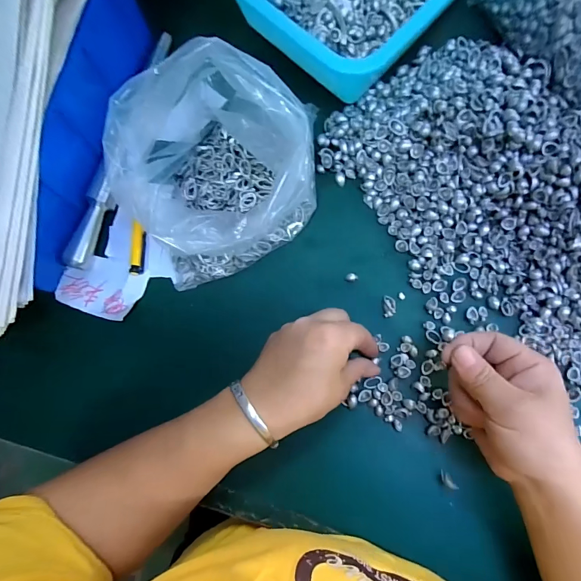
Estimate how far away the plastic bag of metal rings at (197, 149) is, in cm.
29.6
